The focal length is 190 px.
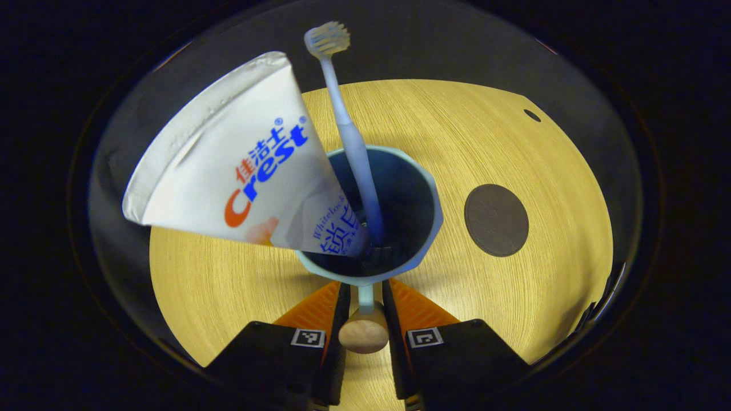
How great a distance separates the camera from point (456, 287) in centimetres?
17.8

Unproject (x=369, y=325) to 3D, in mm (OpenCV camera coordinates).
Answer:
(3, 62, 71)

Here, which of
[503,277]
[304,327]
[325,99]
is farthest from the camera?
[325,99]

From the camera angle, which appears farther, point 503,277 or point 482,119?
point 482,119

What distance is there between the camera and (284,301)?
0.608 ft

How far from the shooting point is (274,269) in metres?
0.203

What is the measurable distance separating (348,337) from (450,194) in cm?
21.7

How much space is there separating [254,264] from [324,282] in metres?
0.104

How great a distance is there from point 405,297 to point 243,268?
0.225 m

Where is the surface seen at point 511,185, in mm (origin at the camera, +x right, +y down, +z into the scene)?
(231, -43, 217)

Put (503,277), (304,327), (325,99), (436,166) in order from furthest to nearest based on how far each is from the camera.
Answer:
(325,99), (436,166), (503,277), (304,327)

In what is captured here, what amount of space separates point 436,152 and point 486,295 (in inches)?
9.39

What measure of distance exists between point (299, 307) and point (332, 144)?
0.262 metres

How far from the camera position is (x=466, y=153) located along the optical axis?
0.802ft

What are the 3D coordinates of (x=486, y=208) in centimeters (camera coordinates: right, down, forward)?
(16.6, -0.3, 20.9)

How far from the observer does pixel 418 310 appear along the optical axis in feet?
0.286

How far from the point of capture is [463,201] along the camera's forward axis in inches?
8.52

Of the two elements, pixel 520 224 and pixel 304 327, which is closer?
pixel 304 327

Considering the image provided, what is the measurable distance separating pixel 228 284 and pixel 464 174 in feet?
1.300

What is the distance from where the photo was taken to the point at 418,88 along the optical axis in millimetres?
319

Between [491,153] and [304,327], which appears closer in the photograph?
[304,327]

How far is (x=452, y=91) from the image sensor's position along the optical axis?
12.37 inches

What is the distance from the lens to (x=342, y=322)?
8.0cm
